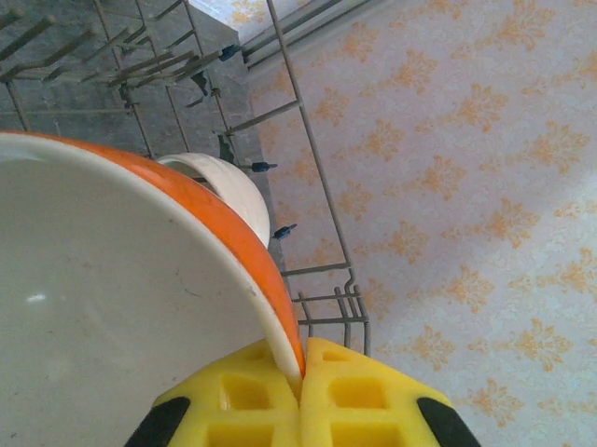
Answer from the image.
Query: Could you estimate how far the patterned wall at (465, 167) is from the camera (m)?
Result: 0.444 m
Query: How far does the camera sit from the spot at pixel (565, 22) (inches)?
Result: 15.1 in
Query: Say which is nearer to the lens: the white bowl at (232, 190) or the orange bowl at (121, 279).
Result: the orange bowl
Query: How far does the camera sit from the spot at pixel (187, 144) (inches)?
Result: 15.8 in
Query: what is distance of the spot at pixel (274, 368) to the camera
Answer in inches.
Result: 2.9 in
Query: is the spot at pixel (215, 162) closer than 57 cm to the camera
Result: yes
